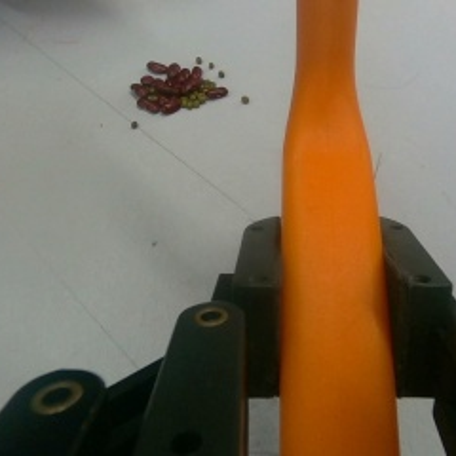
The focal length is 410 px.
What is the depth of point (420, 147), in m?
0.259
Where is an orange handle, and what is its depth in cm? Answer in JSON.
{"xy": [339, 392], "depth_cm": 7.4}
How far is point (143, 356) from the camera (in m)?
0.183
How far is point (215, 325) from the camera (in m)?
0.069
